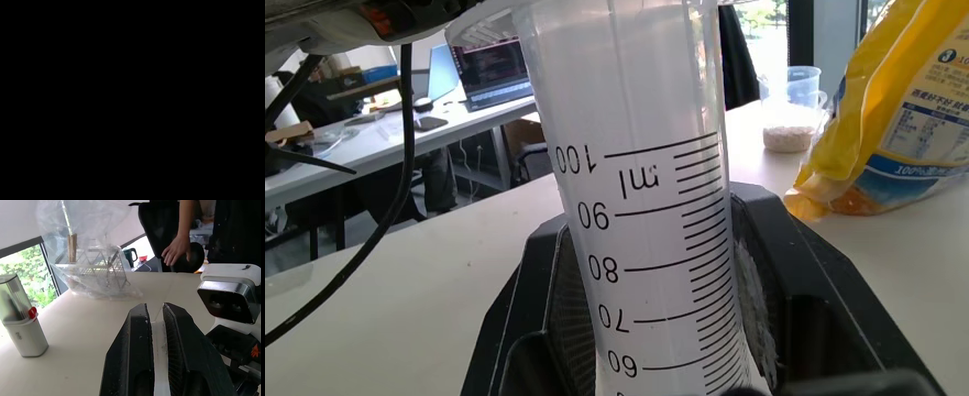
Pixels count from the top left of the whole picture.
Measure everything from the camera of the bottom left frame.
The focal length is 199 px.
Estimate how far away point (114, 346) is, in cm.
7.0
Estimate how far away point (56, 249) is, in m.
0.587
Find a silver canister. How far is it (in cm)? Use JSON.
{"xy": [16, 315], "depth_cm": 42.2}
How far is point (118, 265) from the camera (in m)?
0.611
